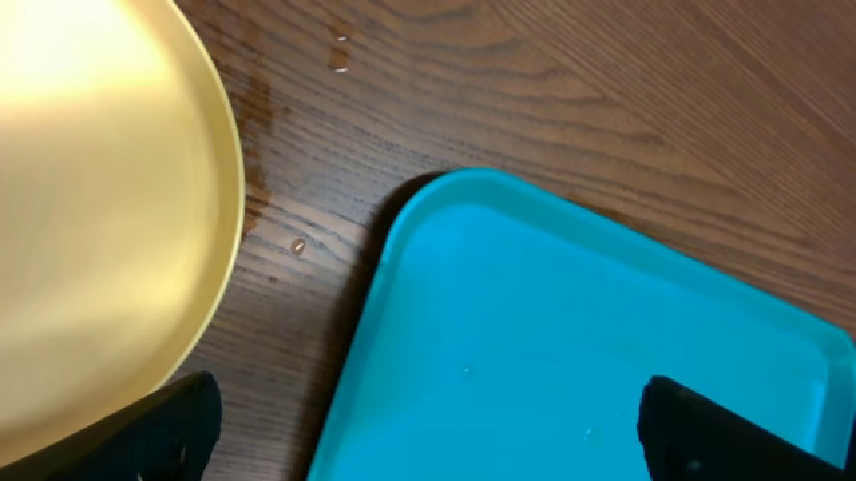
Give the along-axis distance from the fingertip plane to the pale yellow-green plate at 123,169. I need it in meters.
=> 0.079 m
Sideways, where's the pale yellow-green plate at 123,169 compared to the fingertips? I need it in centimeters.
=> 10.9 cm left
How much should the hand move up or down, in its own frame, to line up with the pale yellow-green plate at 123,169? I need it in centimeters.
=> 2.8 cm up
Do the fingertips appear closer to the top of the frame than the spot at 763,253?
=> no
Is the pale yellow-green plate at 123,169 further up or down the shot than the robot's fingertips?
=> up
